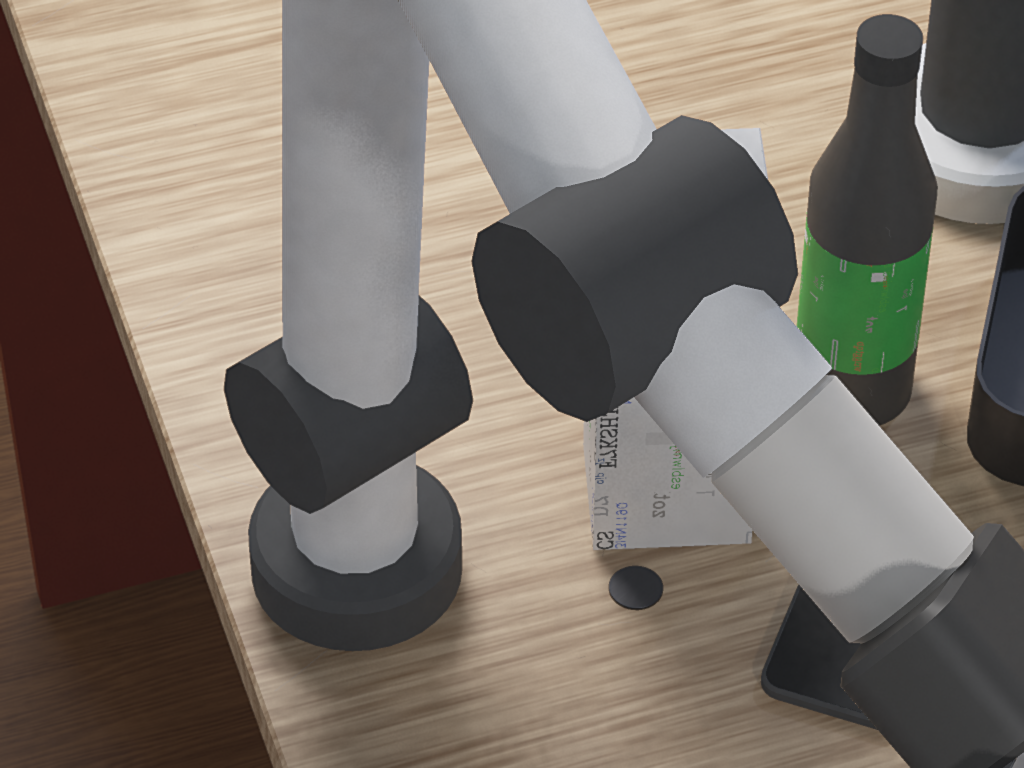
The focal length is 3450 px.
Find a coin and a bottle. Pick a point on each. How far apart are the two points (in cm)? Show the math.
Coin: at (635, 587), depth: about 162.4 cm
Bottle: at (872, 226), depth: about 159.2 cm
Offset in the image plane: about 20.0 cm
Depth offset = 162.4 - 159.2 = 3.2 cm
Straight-line distance = sqrt(offset in the image plane^2 + depth offset^2) = sqrt(20.0^2 + 3.2^2) = 20.3 cm
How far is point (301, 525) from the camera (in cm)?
158.1
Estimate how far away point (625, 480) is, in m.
1.60
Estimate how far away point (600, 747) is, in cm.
156.4
